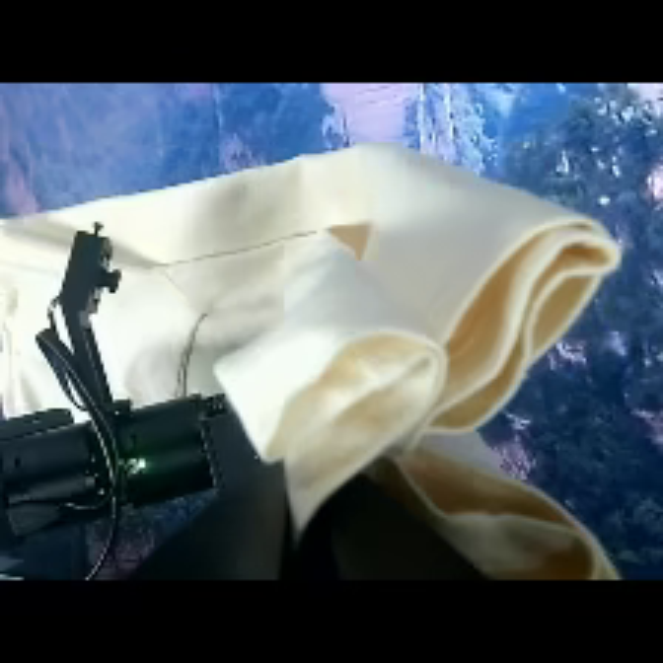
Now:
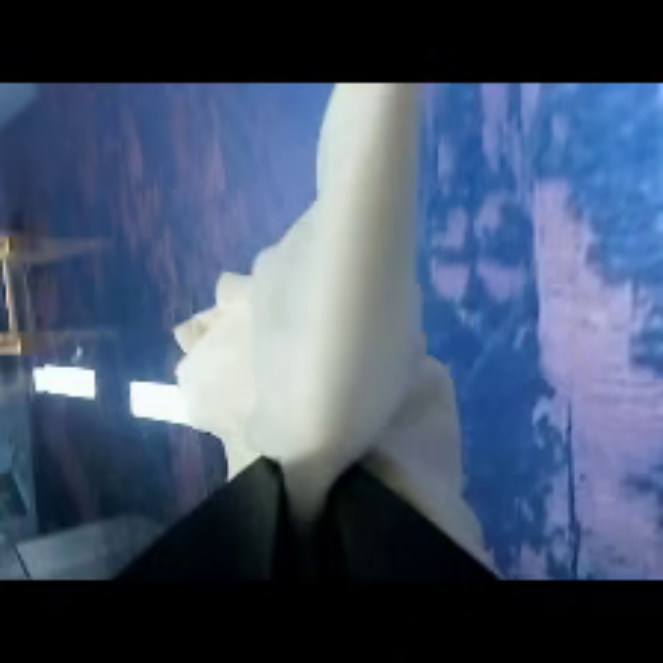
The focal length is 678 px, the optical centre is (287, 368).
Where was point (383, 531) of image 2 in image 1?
on the gripper
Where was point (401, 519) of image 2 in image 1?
on the gripper
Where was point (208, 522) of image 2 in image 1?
on the gripper
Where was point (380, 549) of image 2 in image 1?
on the gripper
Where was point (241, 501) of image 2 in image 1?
on the gripper
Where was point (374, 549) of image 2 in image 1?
on the gripper
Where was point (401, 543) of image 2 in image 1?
on the gripper
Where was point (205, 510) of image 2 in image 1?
on the gripper
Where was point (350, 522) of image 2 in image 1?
on the gripper
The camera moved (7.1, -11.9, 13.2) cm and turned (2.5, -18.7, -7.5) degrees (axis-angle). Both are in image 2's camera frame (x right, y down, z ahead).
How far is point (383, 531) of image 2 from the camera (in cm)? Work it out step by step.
In image 1: it moves with the camera, so can't triangulate
Depth by eye ≈ 11.5 cm
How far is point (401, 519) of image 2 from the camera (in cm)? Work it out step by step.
In image 1: it moves with the camera, so can't triangulate
Depth by eye ≈ 11.8 cm
